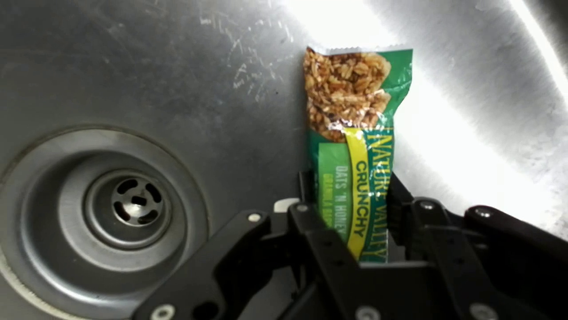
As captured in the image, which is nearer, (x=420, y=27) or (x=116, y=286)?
(x=420, y=27)

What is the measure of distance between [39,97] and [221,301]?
15.3 cm

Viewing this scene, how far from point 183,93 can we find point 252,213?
8.2 centimetres

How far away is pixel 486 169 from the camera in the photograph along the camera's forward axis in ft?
0.615

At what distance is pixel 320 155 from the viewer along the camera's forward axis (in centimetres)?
14.6

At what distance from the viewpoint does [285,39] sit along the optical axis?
6.57 inches

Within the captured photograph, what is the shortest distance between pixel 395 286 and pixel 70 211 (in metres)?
0.208

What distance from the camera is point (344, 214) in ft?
0.486

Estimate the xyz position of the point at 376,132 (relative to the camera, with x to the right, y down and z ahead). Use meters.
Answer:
(0.040, -0.011, 0.144)

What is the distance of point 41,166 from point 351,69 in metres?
0.173

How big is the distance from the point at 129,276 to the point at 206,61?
0.145 m

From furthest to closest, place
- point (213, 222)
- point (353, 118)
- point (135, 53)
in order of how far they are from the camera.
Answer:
point (213, 222) → point (135, 53) → point (353, 118)

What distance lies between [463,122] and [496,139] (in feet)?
0.074

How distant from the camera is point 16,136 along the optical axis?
6.66 inches

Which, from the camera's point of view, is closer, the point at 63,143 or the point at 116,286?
the point at 63,143

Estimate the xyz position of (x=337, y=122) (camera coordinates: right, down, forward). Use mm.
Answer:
(22, -15, 144)

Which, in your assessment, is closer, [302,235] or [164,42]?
[302,235]

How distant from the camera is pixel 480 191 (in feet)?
0.622

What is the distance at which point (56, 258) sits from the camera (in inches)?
7.74

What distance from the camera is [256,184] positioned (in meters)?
0.182

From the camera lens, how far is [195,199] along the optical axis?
0.605ft

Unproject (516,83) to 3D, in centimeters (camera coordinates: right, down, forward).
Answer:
(12.7, -4.0, 18.0)

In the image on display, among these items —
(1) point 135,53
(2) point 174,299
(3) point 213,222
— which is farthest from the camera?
(3) point 213,222
